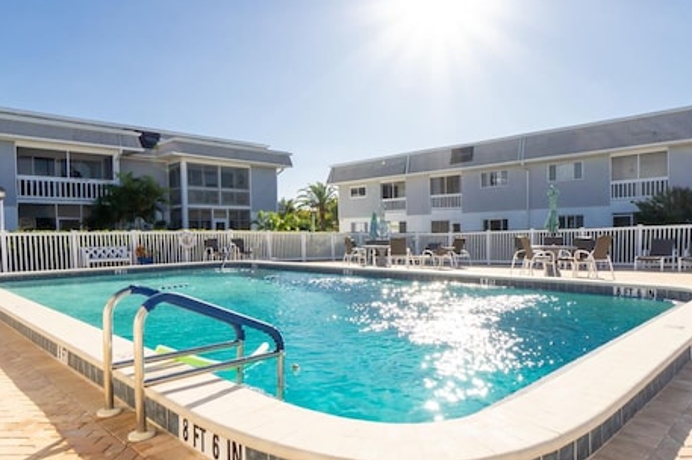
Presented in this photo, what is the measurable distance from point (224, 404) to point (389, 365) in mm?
2531

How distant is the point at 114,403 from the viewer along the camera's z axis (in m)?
2.88

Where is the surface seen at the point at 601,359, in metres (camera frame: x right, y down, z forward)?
(1.76, 0.89, 2.85)

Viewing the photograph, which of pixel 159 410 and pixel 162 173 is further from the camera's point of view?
pixel 162 173

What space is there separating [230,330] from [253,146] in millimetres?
21550

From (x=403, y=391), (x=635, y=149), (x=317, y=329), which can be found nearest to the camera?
(x=403, y=391)

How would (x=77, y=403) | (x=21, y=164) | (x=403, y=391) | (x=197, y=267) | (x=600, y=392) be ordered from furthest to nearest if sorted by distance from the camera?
(x=21, y=164) > (x=197, y=267) > (x=403, y=391) > (x=77, y=403) > (x=600, y=392)

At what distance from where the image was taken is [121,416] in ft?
8.98

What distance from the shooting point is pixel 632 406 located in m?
2.47

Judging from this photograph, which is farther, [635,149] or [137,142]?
[137,142]

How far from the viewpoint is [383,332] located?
5.70 meters

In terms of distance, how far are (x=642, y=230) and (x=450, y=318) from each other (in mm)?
9633

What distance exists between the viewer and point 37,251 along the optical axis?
41.2 ft

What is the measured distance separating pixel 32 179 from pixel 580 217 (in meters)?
23.2

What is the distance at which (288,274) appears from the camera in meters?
12.5

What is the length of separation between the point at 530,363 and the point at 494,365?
1.30ft

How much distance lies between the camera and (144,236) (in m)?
14.3

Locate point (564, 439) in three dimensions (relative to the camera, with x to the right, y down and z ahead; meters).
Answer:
(0.94, 0.91, 1.81)

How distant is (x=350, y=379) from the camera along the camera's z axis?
4198 millimetres

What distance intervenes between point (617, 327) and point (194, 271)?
1128 cm

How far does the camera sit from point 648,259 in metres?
11.7

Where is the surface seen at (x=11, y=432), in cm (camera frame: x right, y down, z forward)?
(-191, 116, 259)

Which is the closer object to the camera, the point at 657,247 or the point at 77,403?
the point at 77,403
